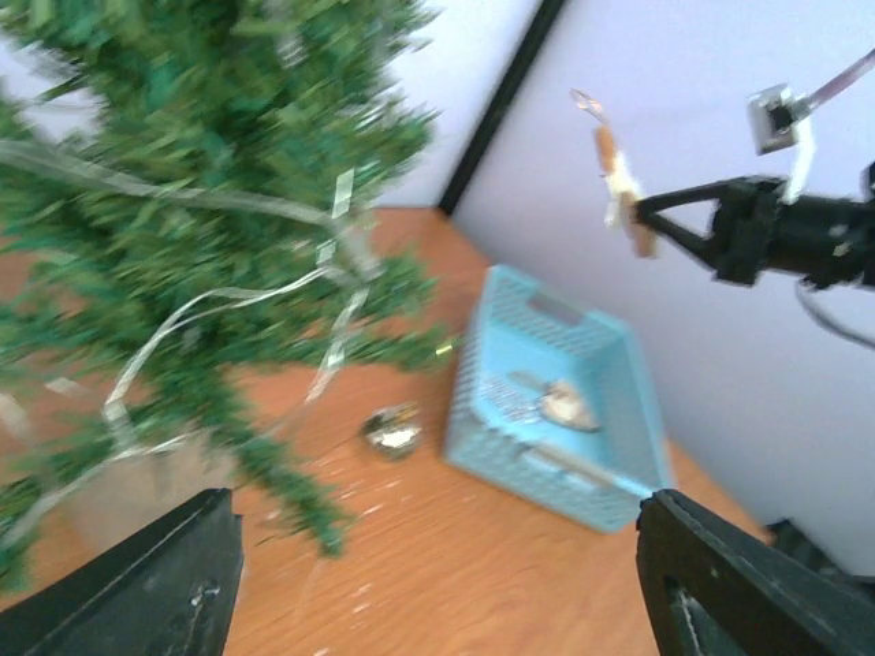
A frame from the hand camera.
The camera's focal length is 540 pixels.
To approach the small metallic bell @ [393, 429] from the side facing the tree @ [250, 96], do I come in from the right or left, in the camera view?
Left.
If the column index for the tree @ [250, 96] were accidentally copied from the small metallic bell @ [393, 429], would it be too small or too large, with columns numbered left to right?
Too large.
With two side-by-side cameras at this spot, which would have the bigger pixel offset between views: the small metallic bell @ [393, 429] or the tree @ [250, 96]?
The tree.
